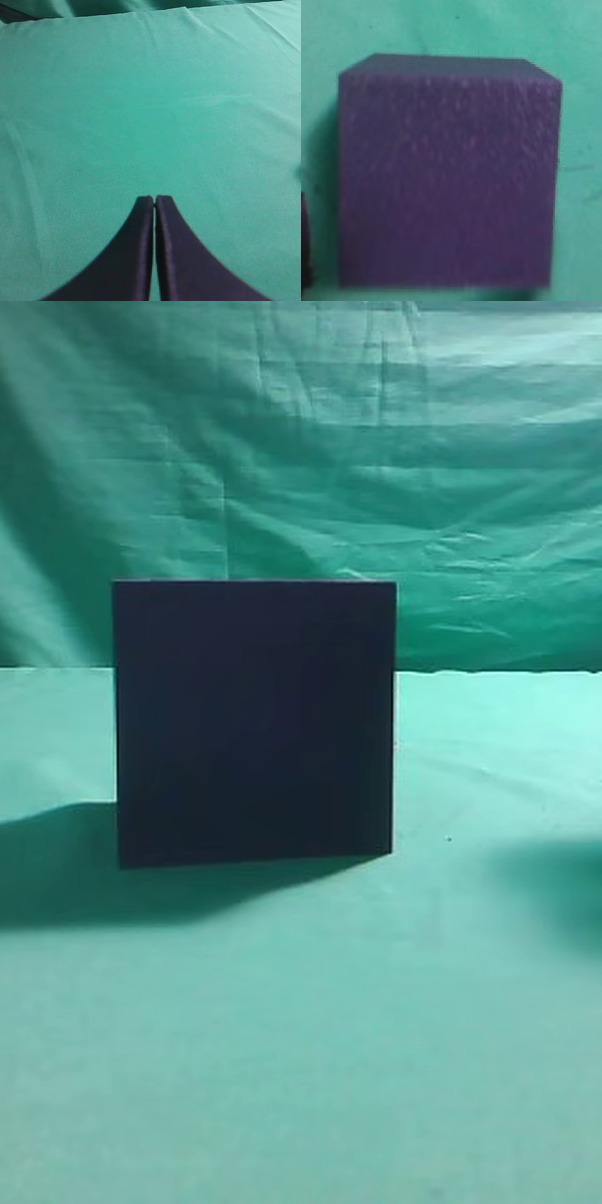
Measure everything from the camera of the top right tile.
Q: The cube block at column 448, row 182 — how much sideways and how much up or down to line up, in cm? Use signs: + is right and down.
A: (-0.6, -0.2)
